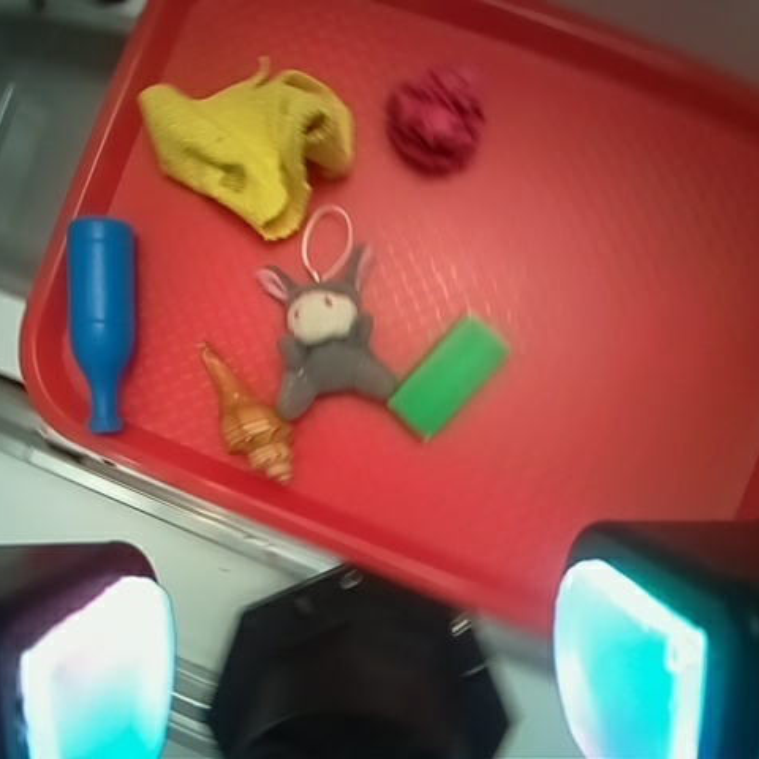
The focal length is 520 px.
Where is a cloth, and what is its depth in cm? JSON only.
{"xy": [247, 143], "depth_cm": 26.1}
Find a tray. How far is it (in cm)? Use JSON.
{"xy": [687, 364], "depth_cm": 26.5}
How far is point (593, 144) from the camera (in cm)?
26.8
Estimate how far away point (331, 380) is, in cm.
25.7
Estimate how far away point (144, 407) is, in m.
0.287
